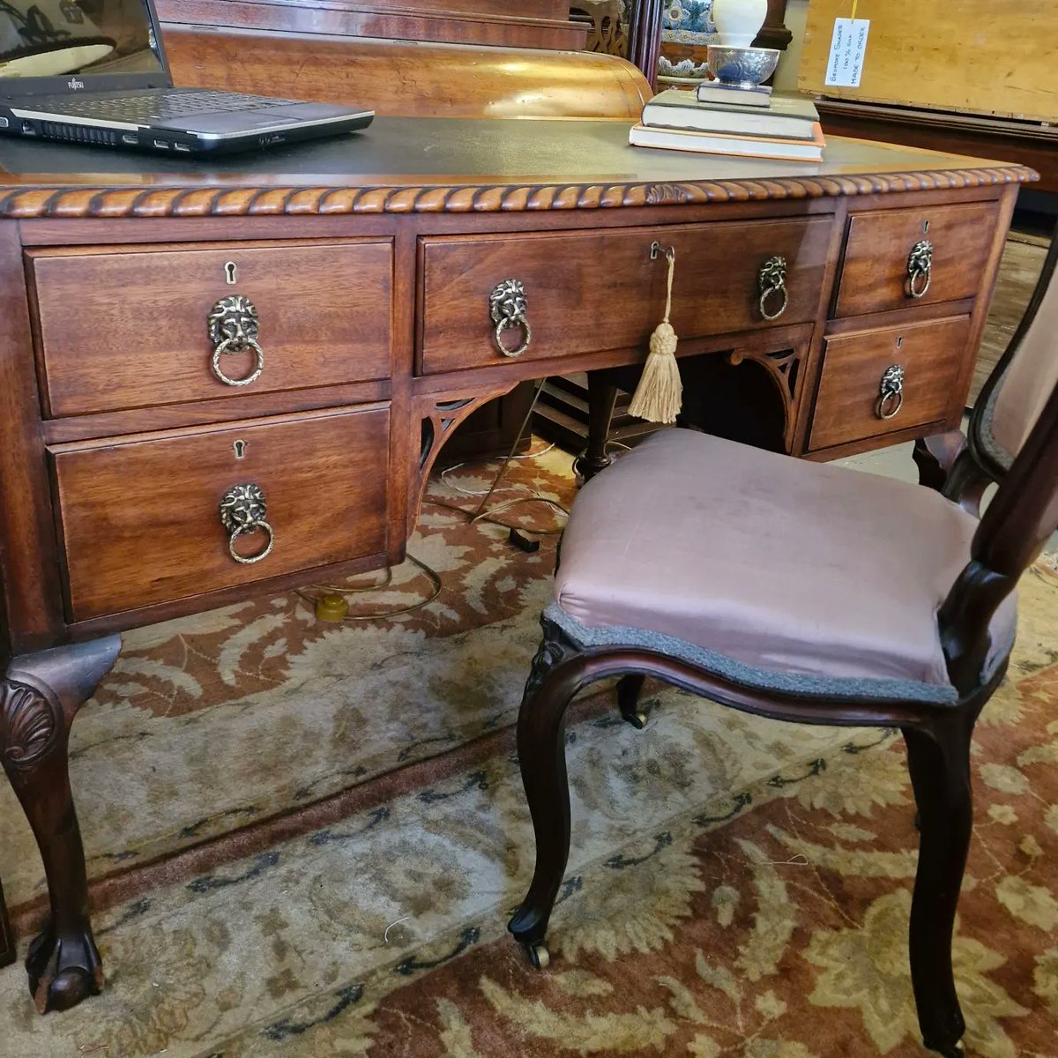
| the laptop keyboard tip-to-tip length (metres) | 0.3 |
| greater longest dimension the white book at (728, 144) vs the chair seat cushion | chair seat cushion |
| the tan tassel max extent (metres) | 0.2 |
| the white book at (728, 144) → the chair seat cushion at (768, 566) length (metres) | 0.7 |
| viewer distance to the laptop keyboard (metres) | 1.6 |
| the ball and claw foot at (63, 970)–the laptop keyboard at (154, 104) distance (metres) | 0.9 |
